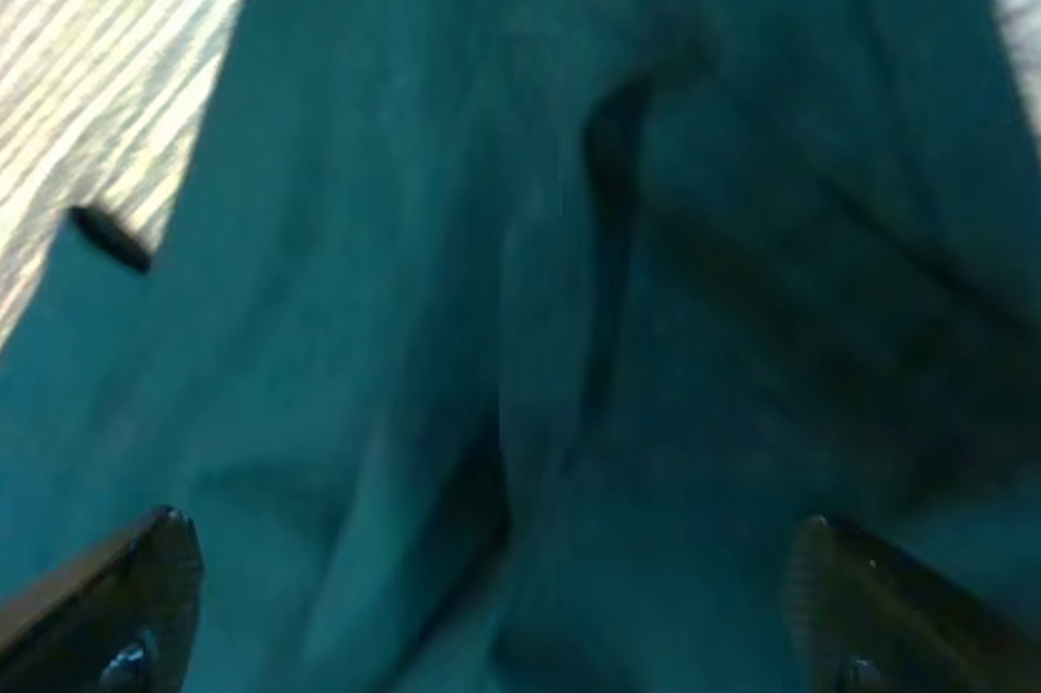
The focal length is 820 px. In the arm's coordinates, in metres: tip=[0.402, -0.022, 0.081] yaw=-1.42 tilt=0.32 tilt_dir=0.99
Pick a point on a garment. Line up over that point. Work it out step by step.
Garment: at (603, 297)
Going straight down, the gripper lands at: (585, 343)
Gap right in the picture ≈ 0.003 m
Gap up in the picture ≈ 0.010 m
Picture right, in the arm's axes = (cos(yaw), sin(yaw)) = (cos(-1.42), sin(-1.42)) = (0.150, -0.989)
Picture up, in the arm's axes = (-sin(yaw), cos(yaw)) = (0.989, 0.150)
Move = gap right × picture right + gap up × picture up = 0.003 × (0.150, -0.989) + 0.010 × (0.989, 0.150) = (0.010, -0.001) m
Goal = tip + move = (0.402, -0.022) + (0.010, -0.001) = (0.412, -0.023) m
Length of the move = √(0.010² + (-0.001)²) = 0.010 m
Lined up before moving (within 0.02 m)? 0.010 < 0.02, so yes
